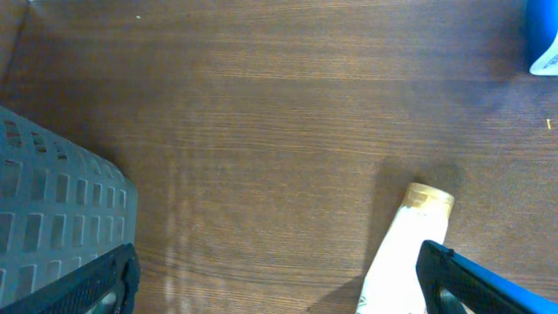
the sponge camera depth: No sponge visible
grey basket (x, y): (52, 219)
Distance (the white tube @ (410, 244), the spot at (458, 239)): 0.070m
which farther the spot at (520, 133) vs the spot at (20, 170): The spot at (520, 133)
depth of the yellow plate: No yellow plate in this image
